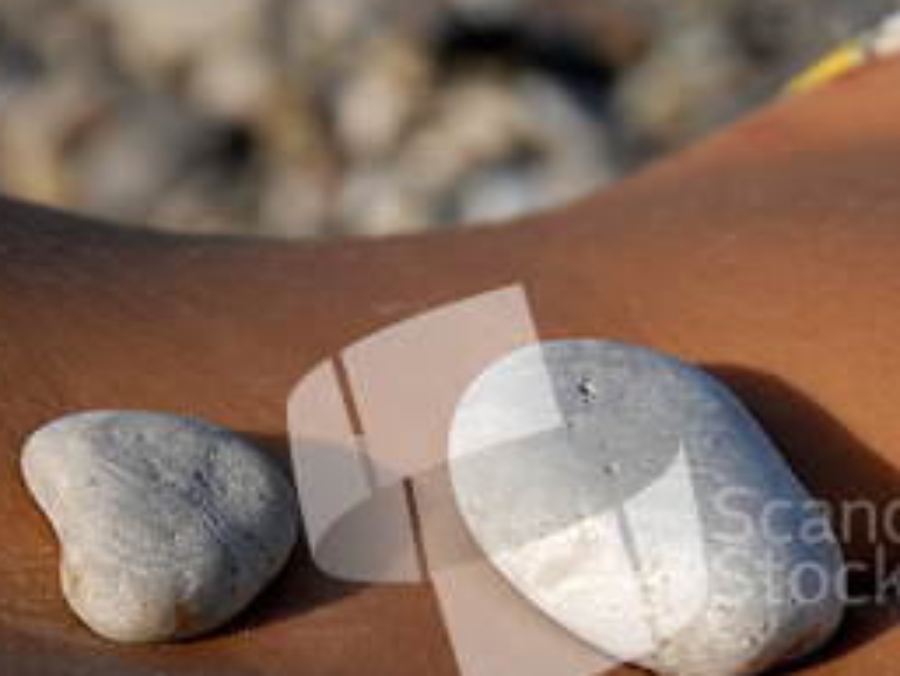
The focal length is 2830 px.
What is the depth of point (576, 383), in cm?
42.4
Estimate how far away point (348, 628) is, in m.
0.401
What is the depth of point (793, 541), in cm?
41.1
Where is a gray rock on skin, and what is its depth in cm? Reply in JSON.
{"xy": [646, 509], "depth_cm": 40.8}
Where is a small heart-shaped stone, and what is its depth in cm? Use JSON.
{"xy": [159, 520], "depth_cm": 40.0}
